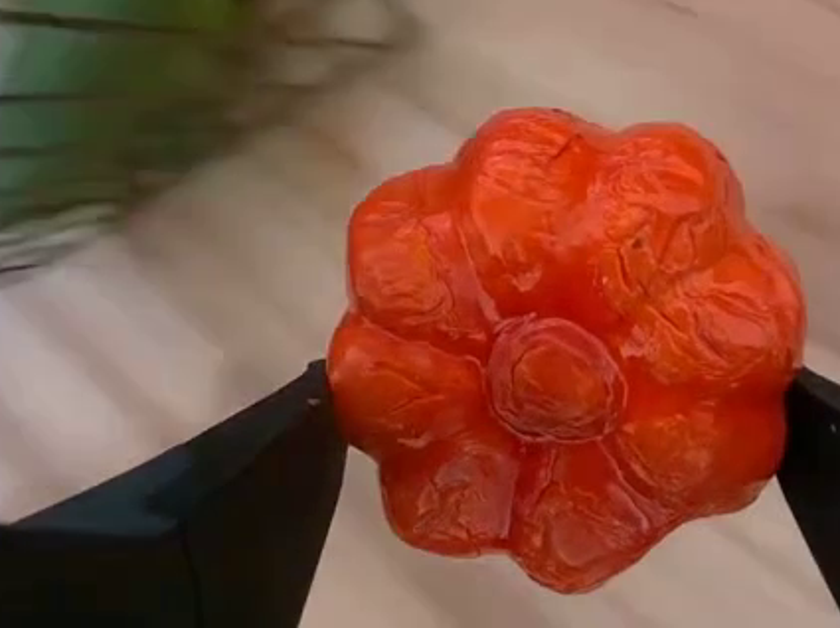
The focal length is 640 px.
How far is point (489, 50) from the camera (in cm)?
18.8
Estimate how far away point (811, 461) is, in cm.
9.0
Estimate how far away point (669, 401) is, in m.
0.09
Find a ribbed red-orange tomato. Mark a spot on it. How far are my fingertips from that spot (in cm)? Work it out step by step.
Where the fingertips would meet: at (566, 386), depth ~ 10.9 cm
Ribbed red-orange tomato: at (562, 346), depth ~ 8.6 cm
Forward = object depth - fingertip depth = 8.6 - 10.9 = -2.3 cm
Right of the fingertips ~ -0.3 cm
Down from the fingertips ~ -0.9 cm
Distance = sqrt(forward**2 + right**2 + down**2) = sqrt((-2.3)**2 + (-0.3)**2 + (-0.9)**2) = 2.5 cm
